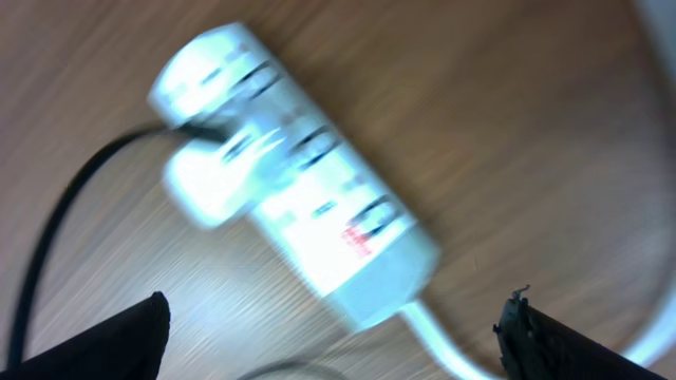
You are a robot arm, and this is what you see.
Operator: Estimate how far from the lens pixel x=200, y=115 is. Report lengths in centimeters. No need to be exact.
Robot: about 21 centimeters
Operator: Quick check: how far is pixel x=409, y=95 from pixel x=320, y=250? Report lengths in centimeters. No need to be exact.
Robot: about 11 centimeters
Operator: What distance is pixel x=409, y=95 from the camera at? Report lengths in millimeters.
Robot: about 208 millimeters
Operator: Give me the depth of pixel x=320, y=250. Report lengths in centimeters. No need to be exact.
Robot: about 20 centimeters
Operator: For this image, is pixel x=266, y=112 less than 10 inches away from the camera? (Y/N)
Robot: Y
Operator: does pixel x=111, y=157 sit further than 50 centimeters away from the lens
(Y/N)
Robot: N
